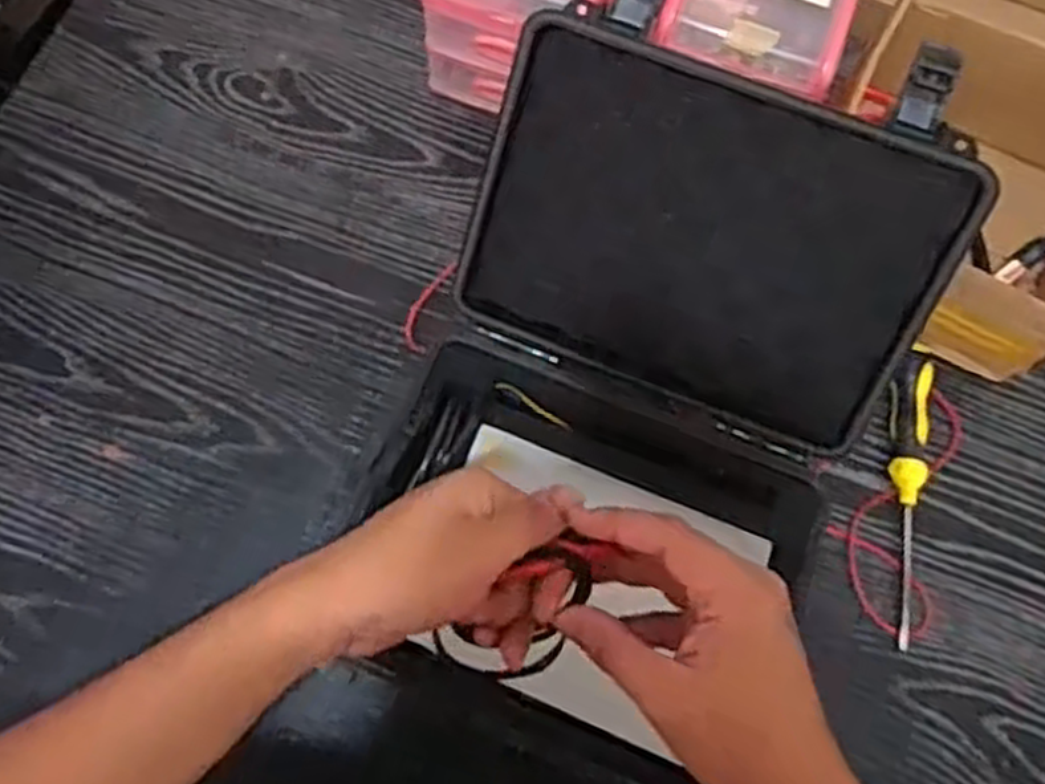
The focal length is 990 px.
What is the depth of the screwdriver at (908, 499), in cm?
70.8
